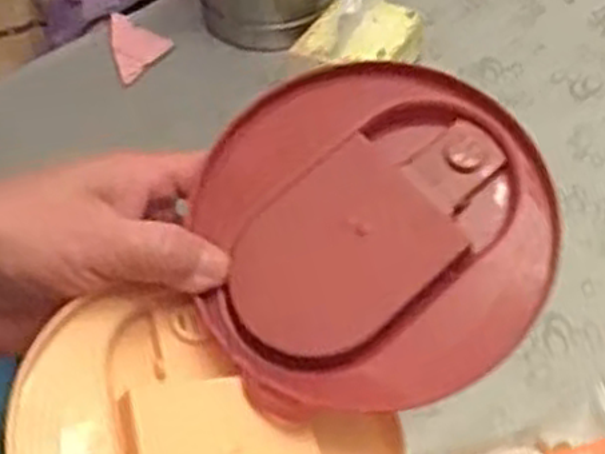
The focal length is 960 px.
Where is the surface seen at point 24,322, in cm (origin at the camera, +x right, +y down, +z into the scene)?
(-10.3, 3.6, 37.5)

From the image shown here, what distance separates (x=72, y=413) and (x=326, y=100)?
6.35 inches

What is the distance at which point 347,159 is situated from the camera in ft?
1.314

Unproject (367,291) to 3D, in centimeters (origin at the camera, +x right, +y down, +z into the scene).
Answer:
(2.6, 2.6, 38.1)

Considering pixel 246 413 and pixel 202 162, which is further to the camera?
pixel 202 162

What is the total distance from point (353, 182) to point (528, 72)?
63.1 cm

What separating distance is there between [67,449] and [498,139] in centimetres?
20.9

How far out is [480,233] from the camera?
0.396m

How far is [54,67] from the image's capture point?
0.987 meters

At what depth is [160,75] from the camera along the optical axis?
100.9 cm

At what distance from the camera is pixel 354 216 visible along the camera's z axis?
39.0 cm

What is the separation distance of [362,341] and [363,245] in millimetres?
40

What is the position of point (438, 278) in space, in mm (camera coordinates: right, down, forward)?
(54, 21, 380)

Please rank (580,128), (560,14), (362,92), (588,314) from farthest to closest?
(560,14)
(580,128)
(588,314)
(362,92)

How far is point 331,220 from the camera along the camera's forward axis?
1.285 ft

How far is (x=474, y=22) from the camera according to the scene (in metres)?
1.054

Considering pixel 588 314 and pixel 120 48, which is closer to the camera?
pixel 588 314

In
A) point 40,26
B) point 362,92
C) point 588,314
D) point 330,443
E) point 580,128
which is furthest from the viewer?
point 40,26

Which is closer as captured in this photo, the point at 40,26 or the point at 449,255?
the point at 449,255

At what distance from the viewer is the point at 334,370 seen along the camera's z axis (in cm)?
37.1

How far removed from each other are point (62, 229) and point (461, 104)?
0.171 m

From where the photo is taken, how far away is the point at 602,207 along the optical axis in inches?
32.05

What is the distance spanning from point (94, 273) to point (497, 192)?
0.166m
